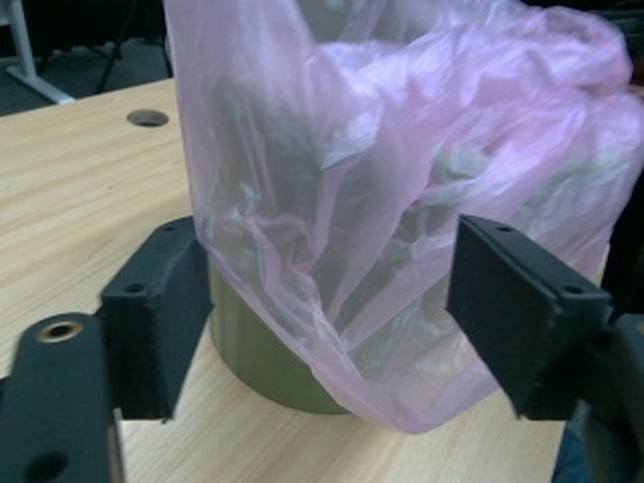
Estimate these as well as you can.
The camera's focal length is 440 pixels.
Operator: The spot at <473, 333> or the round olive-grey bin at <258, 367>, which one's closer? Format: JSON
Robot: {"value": "spot at <473, 333>"}
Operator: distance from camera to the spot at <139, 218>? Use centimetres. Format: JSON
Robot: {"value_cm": 38.3}
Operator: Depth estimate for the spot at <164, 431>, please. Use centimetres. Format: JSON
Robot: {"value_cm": 24.7}
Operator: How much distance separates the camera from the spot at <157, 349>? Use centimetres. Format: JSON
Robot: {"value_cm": 7.2}
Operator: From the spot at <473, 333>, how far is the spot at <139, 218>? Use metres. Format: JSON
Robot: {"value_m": 0.351}
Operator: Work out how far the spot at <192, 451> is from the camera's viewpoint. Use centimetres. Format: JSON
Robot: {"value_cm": 24.3}
